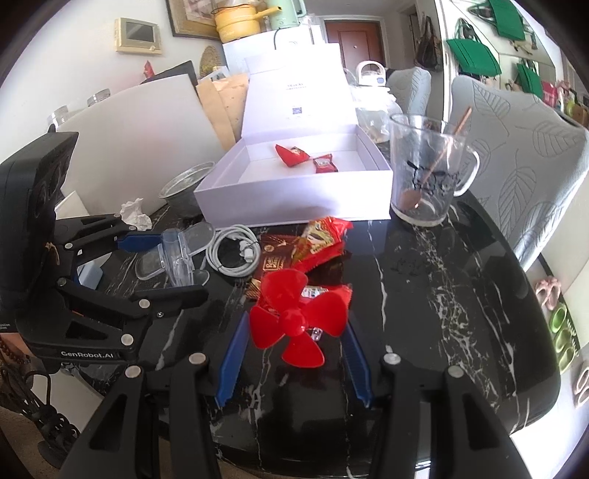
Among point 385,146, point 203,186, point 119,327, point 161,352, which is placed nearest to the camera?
point 119,327

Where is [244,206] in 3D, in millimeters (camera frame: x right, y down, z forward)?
(-55, -55, 248)

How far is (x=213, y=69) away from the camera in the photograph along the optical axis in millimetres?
584

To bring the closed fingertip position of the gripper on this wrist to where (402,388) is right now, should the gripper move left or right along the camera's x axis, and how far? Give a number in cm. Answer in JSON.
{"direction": "right", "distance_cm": 3.4}

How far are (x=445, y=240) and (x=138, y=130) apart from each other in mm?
494

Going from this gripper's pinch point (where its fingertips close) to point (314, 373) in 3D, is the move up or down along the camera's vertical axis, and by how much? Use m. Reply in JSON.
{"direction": "down", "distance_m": 0.045}

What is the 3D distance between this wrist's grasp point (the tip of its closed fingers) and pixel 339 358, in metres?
0.050

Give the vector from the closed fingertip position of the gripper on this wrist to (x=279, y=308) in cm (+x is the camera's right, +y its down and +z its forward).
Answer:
(-0.8, -1.0, -1.8)

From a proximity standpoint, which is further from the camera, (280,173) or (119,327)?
(280,173)

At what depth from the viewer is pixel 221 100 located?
0.368 meters

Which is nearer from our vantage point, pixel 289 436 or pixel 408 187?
pixel 289 436

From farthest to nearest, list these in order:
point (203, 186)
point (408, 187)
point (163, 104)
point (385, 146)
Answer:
point (385, 146), point (163, 104), point (203, 186), point (408, 187)

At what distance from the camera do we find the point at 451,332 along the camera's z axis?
0.136 metres

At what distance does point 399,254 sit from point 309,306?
135 millimetres

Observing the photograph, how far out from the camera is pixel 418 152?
0.164 m

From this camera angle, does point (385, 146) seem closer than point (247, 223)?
No

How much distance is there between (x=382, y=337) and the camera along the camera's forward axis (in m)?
0.149

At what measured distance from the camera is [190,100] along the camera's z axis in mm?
365

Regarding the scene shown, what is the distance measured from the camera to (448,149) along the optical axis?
0.480 feet

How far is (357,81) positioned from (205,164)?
517 mm

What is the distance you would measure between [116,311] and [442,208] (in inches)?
11.26

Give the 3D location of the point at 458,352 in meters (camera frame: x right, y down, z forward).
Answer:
(0.124, 0.073, 0.124)

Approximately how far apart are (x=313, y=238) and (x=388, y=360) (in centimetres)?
12.8

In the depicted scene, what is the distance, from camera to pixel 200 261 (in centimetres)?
24.1

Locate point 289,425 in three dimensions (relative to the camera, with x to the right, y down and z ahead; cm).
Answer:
(-0.2, 10.9, 11.6)

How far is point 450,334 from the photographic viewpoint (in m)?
0.135

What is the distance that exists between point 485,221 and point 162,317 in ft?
1.155
